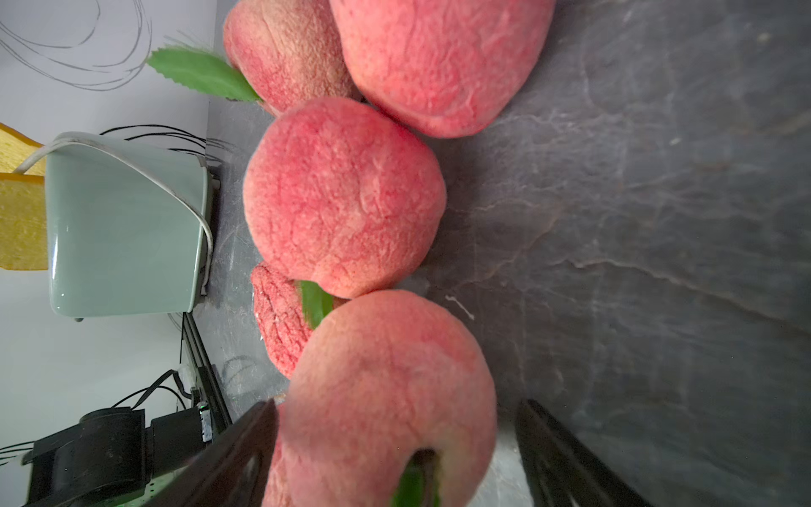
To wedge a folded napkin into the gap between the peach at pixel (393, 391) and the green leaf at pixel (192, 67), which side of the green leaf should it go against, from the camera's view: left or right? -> Right.
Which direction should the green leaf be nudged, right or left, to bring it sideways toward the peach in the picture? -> Right.
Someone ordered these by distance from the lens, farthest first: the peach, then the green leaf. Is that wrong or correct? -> Wrong.
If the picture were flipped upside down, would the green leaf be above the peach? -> No.
